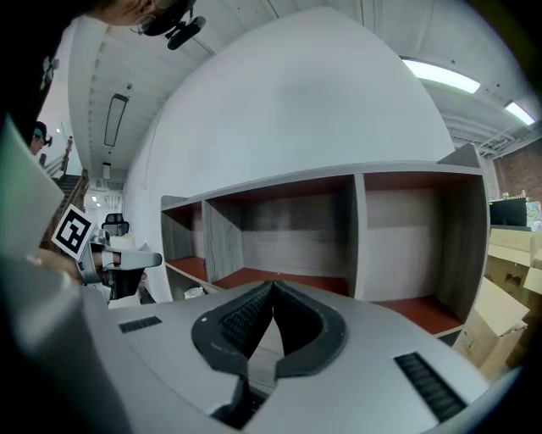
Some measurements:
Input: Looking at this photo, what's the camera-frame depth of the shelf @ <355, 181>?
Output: about 0.149 m
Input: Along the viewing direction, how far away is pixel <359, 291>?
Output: about 0.141 m
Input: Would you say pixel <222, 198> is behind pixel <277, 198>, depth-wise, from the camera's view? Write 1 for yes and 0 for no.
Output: 0
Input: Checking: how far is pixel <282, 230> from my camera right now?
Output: about 0.334 m
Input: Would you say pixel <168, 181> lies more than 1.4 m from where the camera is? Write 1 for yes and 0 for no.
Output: 0
